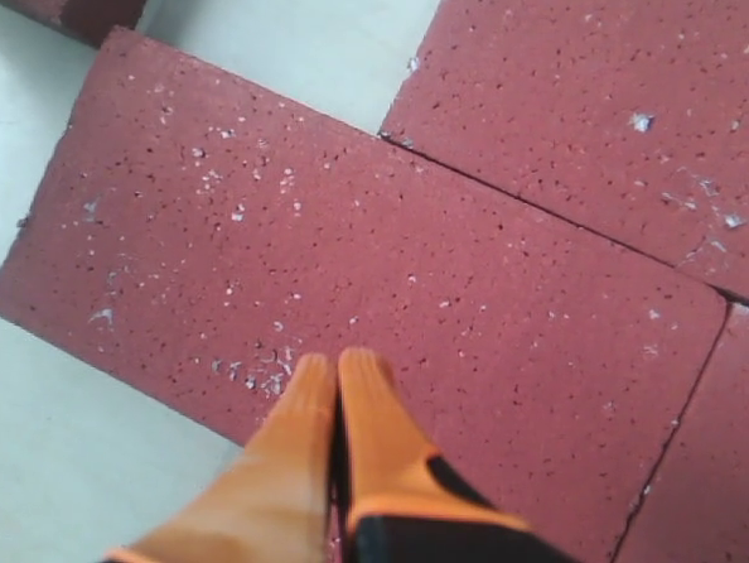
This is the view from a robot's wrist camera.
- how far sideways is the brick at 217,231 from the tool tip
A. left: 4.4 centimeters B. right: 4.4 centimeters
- A.
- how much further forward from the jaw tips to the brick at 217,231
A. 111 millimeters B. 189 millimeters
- A.
